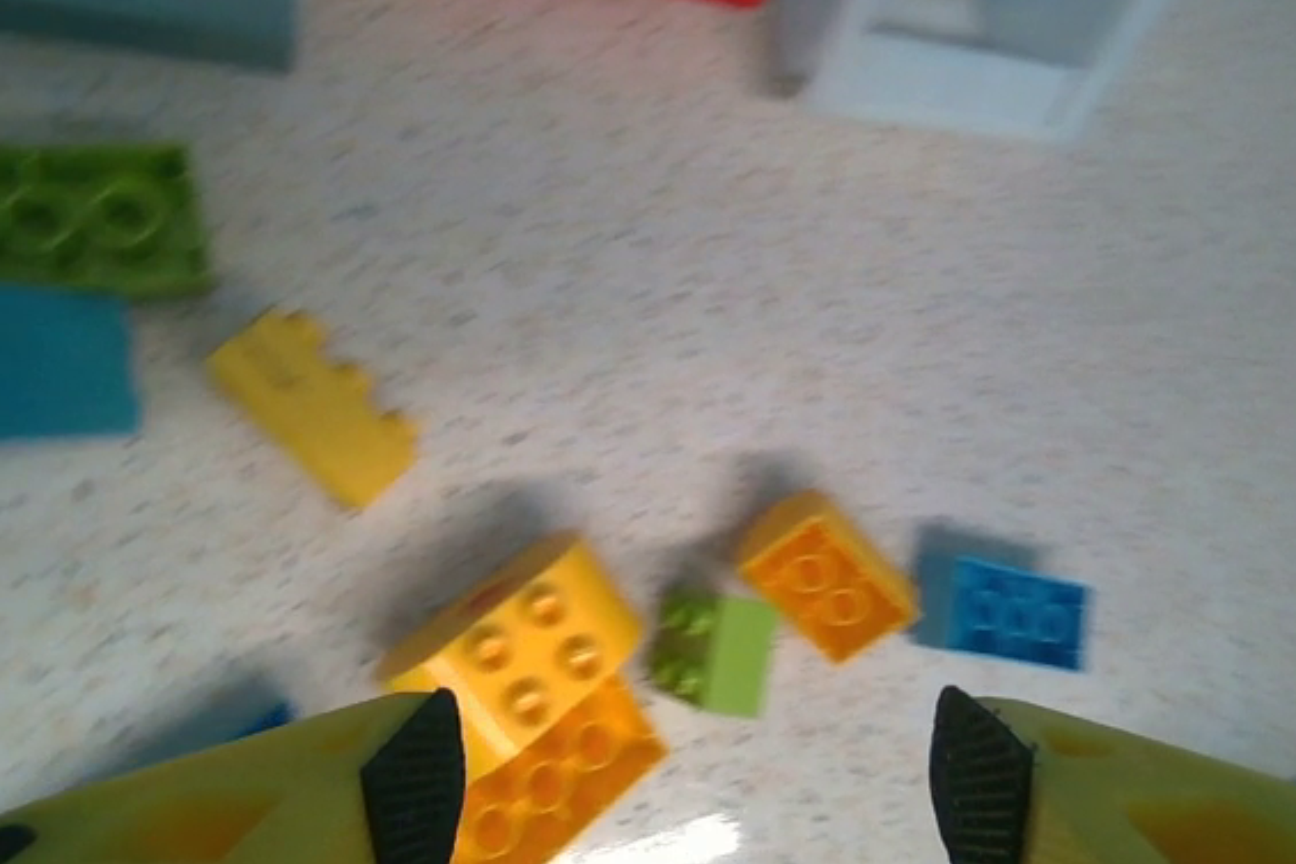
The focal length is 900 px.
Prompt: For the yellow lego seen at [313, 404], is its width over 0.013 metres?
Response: Yes.

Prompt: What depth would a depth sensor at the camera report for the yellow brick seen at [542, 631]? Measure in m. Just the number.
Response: 0.213

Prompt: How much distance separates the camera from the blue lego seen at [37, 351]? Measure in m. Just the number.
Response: 0.182

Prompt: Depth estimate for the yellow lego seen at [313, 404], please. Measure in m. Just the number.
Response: 0.202

